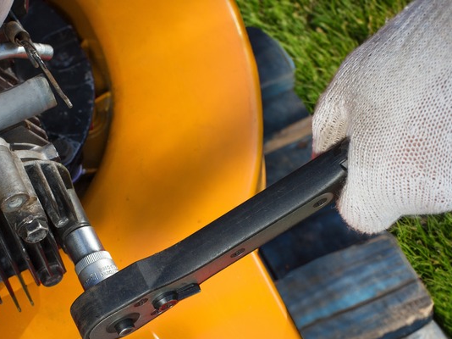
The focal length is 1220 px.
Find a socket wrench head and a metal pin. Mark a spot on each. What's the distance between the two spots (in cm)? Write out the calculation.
Socket wrench head: at (95, 268), depth ≈ 68.9 cm
Metal pin: at (32, 54), depth ≈ 73.3 cm
Offset across the image ≈ 13.2 cm
Depth offset = 73.3 - 68.9 = 4.4 cm
Distance = sqrt(offset across the image^2 + depth offset^2) = sqrt(13.2^2 + 4.4^2) = 13.9 cm
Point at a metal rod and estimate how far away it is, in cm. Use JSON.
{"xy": [13, 52], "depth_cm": 73.5}
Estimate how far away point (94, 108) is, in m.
0.852
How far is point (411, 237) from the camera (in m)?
0.979
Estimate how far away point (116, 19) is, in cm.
86.2
